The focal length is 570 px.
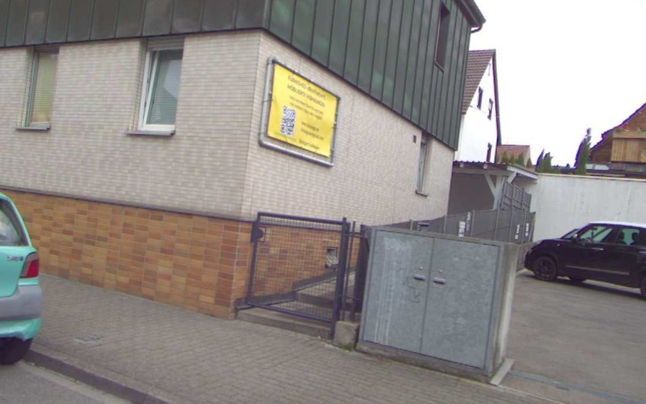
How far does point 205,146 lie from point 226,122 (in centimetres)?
42

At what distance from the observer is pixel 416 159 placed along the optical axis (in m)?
12.5

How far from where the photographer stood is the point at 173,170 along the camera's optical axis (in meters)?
7.56

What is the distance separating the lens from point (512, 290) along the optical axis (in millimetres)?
6018

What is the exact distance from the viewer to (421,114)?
1228 centimetres

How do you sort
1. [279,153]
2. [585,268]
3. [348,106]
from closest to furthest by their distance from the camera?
[279,153] < [348,106] < [585,268]

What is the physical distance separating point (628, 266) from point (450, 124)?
5.05 m

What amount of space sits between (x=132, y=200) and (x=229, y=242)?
1.81 metres

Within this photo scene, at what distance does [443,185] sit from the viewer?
572 inches

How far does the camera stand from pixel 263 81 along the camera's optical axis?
7202 mm

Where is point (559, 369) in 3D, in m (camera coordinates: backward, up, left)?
(-6.41, -1.77, -2.57)

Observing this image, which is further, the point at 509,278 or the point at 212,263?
the point at 212,263

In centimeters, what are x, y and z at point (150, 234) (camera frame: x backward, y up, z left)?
(-764, -42, 235)

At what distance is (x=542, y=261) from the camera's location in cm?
1523

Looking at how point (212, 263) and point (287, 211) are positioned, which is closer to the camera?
point (212, 263)

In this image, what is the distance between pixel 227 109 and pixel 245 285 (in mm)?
2155

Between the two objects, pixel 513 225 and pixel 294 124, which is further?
pixel 513 225

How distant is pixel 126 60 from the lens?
8.15 m

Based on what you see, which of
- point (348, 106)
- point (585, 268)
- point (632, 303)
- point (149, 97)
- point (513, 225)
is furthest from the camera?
point (513, 225)

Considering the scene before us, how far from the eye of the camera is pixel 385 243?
618 cm

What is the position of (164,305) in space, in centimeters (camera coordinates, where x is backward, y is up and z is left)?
(-732, -130, 208)

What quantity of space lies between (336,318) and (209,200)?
221 centimetres

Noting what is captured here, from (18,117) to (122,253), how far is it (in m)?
3.29
